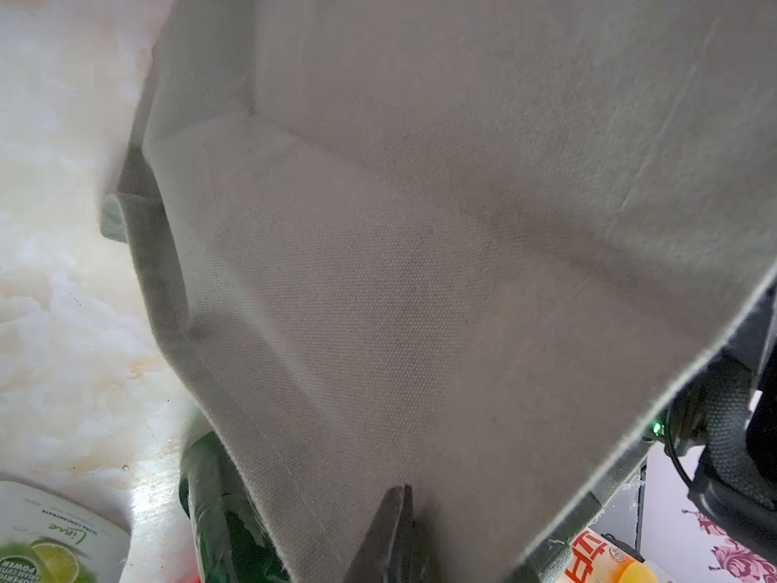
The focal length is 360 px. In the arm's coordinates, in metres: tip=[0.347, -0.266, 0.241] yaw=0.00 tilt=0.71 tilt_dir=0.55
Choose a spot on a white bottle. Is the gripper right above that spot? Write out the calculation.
White bottle: at (24, 560)
Where the gripper would land: (265, 348)
Error right in the image ≈ -0.119 m
Error up in the image ≈ -0.073 m
Image right, in the arm's axes = (cos(yaw), sin(yaw)) = (cos(0.00), sin(0.00)) = (1.000, 0.000)
Image up, in the arm's axes = (-sin(yaw), cos(yaw)) = (0.000, 1.000)
Move = error right · image right + error up · image up = -0.119 · (1.000, 0.000) + (-0.073) · (0.000, 1.000) = (-0.119, -0.073) m
Goal = tip + move = (0.347, -0.266) + (-0.119, -0.073) = (0.228, -0.339) m
Length of the move = √((-0.119)² + (-0.073)²) = 0.140 m
Lined up (within 0.02 m)? 0.140 ≥ 0.02, so no
